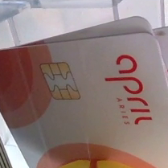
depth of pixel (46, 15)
19 centimetres
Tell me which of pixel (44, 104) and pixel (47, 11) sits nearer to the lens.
pixel (44, 104)
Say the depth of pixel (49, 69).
8 centimetres
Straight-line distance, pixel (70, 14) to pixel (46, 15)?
2 centimetres
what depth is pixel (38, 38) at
19 centimetres
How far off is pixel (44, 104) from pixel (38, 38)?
11 centimetres
